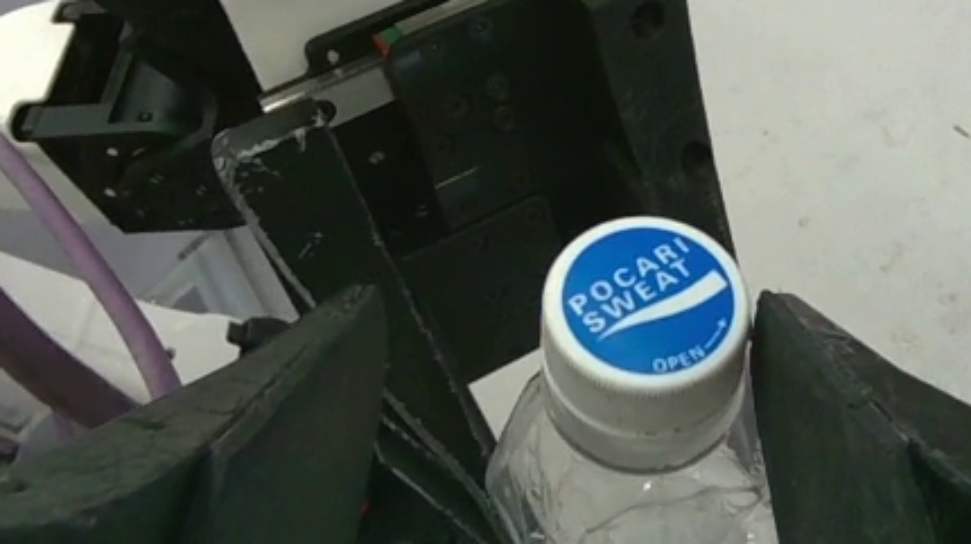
### I'm about to grab the small white cap. How wide is it? Reply in plain English.
roughly 3cm

### Distance between the labelled bottle located at column 628, row 470 and the small white cap located at column 649, row 305 please
Reply in plain English.
It comes to 3cm.

